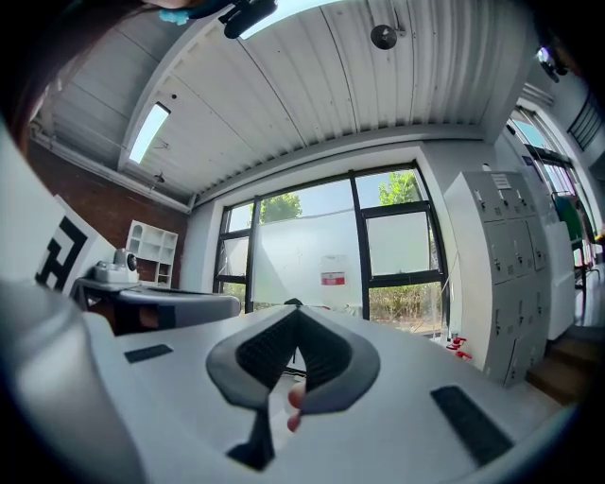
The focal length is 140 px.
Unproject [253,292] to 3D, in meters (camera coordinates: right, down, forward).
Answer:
(-0.757, 0.864, 2.102)

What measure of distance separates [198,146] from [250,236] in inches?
64.66

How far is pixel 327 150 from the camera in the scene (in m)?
1.674

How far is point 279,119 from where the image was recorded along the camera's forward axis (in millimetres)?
1406

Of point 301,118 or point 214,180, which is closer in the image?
point 301,118

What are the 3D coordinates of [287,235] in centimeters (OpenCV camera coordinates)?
(-21.0, -3.0, 211.6)

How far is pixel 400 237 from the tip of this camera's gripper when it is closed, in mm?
1795

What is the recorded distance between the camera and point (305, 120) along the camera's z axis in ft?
4.693

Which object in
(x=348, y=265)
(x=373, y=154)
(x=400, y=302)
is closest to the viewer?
(x=348, y=265)

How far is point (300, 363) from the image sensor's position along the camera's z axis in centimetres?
122.6

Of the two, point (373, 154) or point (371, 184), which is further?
point (371, 184)

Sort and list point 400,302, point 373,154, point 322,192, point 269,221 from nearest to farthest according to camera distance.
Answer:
point 400,302
point 373,154
point 322,192
point 269,221

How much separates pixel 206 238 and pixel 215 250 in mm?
293

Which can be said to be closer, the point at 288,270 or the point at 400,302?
the point at 400,302

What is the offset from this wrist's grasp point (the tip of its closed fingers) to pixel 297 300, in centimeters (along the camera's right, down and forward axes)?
(-4.7, 68.1, 149.0)

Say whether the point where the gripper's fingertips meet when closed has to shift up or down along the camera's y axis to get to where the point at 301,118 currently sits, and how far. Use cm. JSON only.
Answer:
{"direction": "up", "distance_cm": 147.4}

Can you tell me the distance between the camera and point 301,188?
7.274 feet

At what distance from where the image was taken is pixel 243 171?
7.497ft

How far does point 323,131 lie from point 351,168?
62.7 cm

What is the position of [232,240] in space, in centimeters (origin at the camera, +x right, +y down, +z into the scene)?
(-137.2, 5.4, 263.7)

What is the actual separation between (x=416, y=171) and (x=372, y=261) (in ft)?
4.504

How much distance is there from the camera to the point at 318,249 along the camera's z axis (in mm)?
1870

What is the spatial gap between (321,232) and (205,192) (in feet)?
8.889

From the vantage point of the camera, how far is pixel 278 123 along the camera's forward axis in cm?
145.4

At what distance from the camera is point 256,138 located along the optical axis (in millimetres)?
1651

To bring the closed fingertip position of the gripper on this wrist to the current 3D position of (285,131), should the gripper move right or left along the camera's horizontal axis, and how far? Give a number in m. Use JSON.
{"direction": "left", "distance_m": 0.198}

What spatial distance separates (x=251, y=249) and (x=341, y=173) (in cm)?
183.0
